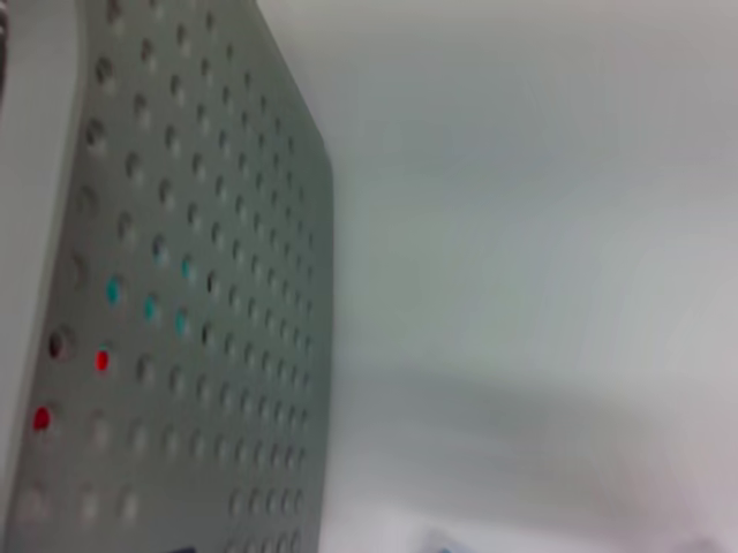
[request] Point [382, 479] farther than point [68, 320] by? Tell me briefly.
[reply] About 12.2 centimetres.
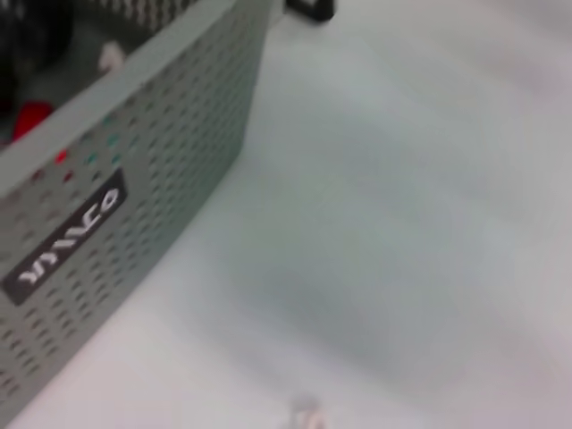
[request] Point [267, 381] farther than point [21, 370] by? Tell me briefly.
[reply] About 6.2 centimetres.
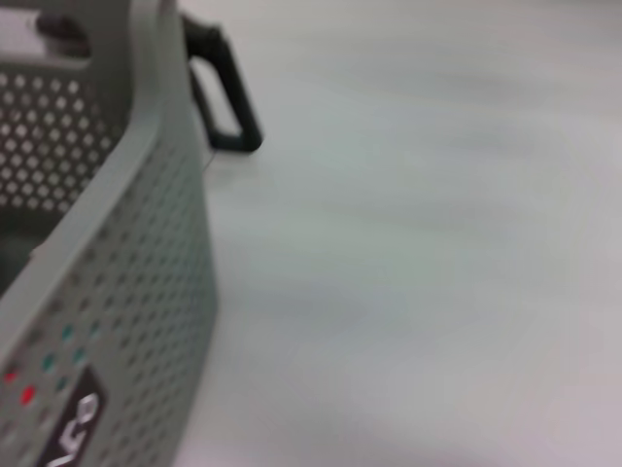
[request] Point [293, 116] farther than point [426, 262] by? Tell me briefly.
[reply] About 13.4 centimetres.
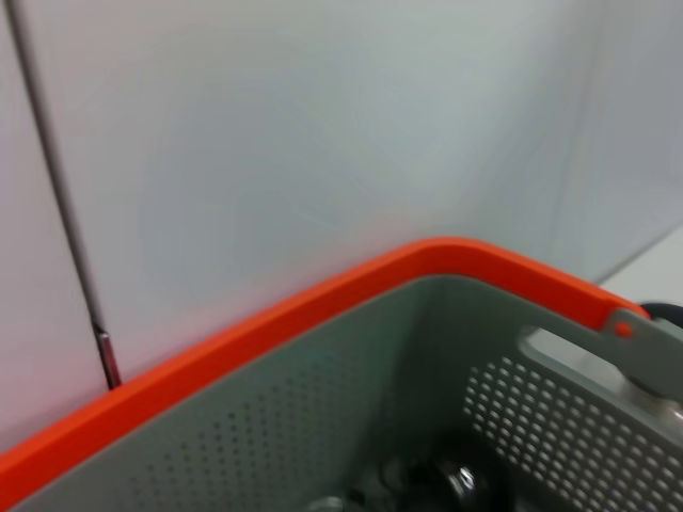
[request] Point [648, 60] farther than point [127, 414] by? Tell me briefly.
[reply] About 21.6 centimetres.
